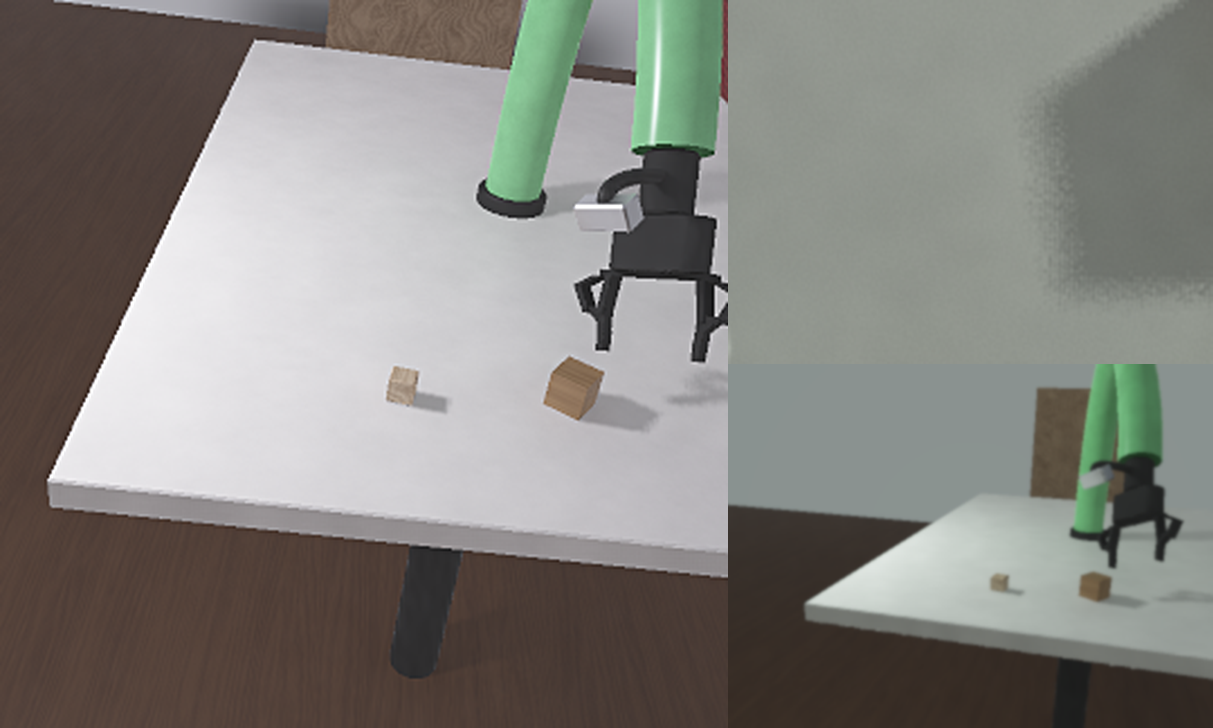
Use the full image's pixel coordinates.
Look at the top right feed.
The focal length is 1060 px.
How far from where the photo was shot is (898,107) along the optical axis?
213mm

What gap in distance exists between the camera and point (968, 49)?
0.670 feet

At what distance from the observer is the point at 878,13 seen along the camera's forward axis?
0.689ft

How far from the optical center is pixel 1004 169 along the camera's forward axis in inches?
8.16

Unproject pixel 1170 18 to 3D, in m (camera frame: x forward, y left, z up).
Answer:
(0.187, -0.035, 0.029)

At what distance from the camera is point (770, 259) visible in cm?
23.6

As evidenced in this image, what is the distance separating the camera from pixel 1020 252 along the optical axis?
21.0cm

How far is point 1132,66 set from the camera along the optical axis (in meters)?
0.192

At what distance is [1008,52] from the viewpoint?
7.91 inches

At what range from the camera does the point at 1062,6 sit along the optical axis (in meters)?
0.194
